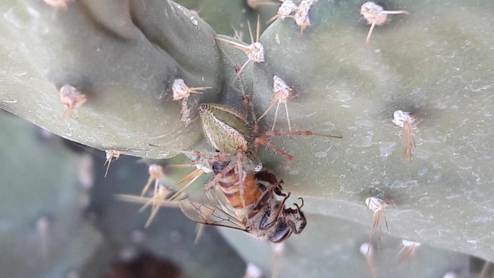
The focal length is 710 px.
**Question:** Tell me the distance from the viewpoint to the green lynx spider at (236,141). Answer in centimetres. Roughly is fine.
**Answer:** roughly 8 centimetres

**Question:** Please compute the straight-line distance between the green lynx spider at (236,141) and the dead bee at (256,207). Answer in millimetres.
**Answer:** roughly 13 millimetres

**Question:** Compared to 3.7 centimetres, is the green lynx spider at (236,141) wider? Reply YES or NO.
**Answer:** NO

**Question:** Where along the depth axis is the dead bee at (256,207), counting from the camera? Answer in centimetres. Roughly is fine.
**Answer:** roughly 9 centimetres

